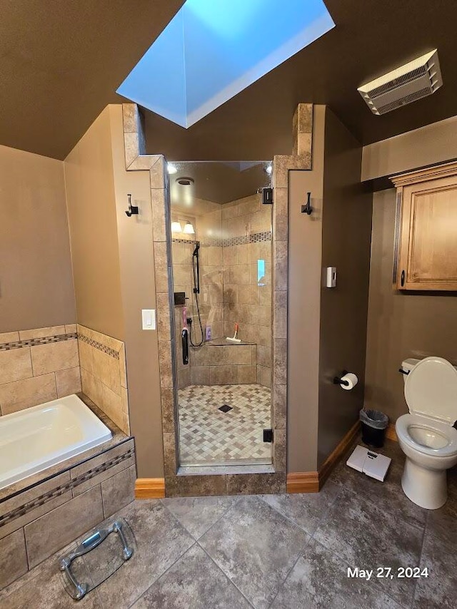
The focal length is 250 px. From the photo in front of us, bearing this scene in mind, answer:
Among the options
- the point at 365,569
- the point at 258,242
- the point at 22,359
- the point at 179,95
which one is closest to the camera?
the point at 365,569

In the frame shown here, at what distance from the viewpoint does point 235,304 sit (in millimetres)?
3355

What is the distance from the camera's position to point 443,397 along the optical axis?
1819 mm

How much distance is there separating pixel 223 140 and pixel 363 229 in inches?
54.0

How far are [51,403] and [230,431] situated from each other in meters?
1.54

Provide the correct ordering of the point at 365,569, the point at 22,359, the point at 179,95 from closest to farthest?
the point at 365,569, the point at 179,95, the point at 22,359

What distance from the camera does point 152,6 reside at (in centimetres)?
99

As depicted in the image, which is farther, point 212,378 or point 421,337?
point 212,378

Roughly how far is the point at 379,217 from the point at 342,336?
1.18 m

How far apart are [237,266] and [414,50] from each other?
2352 millimetres

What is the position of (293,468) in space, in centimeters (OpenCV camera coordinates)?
(46, 116, 179)

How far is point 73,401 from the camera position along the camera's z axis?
2.16 metres

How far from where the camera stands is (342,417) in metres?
2.13

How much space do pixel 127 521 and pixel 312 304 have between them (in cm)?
180

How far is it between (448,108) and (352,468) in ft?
8.45

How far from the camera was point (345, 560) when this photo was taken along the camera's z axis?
4.47ft

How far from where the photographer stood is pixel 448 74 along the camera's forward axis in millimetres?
1318

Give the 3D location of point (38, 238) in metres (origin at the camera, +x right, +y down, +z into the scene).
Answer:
(-1.57, -0.55, 2.11)

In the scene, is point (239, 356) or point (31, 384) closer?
point (31, 384)

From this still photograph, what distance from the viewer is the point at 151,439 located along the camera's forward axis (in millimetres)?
1749

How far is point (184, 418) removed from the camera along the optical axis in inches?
98.1

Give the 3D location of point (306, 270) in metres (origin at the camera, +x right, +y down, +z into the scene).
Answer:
(0.50, -0.22, 1.64)
